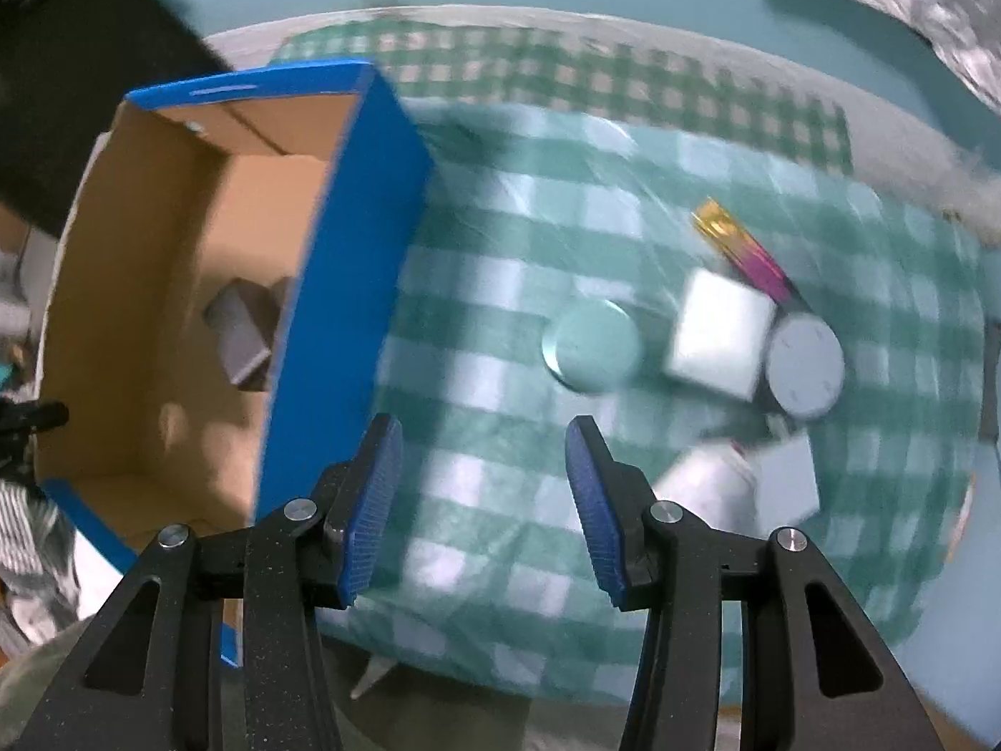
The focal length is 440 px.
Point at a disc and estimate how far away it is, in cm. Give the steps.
Pixel: (592, 344)
Opposite edges: (556, 380), (631, 317)
Apparent size = √((631 − 556)² + (380 − 317)²) = 98 px
True size ≈ 4.3 cm
Depth = focal length × true size / apparent size = 440 × 4.3 / 98 = 19.3 cm
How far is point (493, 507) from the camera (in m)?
0.241
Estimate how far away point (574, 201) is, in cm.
26.2
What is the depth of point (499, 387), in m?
0.252
